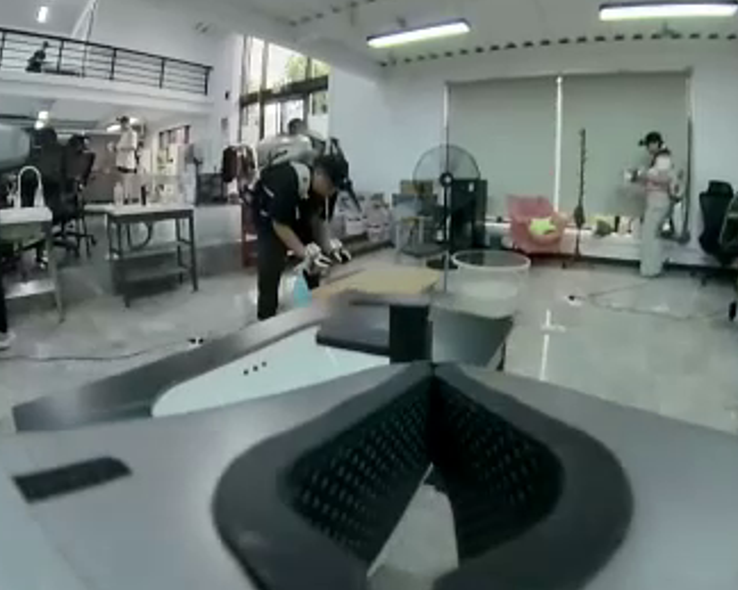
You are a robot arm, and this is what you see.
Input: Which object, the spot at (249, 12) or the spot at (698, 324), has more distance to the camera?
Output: spot at (249, 12)
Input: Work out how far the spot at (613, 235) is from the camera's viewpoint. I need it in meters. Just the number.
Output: 3.40
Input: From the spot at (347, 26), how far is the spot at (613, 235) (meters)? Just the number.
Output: 3.95
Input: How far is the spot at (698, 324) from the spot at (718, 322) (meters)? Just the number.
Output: 0.21
